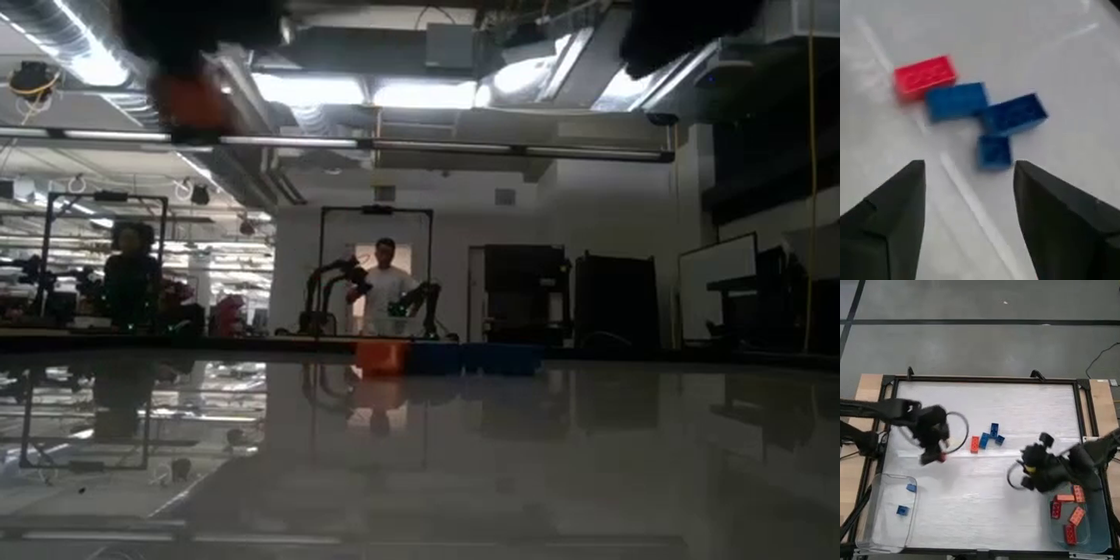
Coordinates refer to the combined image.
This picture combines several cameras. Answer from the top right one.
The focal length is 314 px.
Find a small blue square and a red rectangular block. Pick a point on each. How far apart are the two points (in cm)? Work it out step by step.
Small blue square: pixel (994, 152), depth ≈ 30.3 cm
Red rectangular block: pixel (925, 77), depth ≈ 33.5 cm
Offset across the image ≈ 10.3 cm
Depth offset = 33.5 − 30.3 = 3.2 cm
Total distance = √(offset across the image² + depth offset²) = √(10.3² + 3.2²) = 10.8 cm
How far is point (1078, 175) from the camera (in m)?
0.331
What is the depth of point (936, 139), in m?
0.330
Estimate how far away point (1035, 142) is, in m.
0.342
